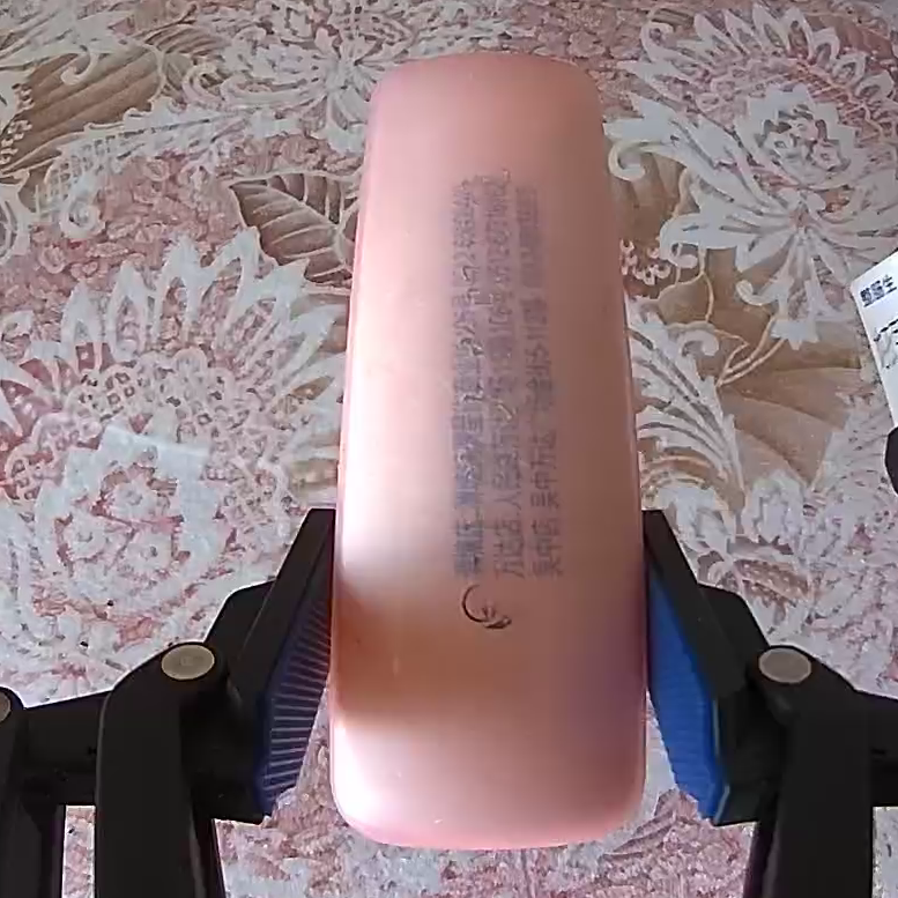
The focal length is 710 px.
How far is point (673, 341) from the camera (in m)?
0.248
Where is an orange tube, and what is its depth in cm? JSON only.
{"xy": [490, 678], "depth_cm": 9.1}
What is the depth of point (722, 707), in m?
0.070
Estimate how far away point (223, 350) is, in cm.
23.0
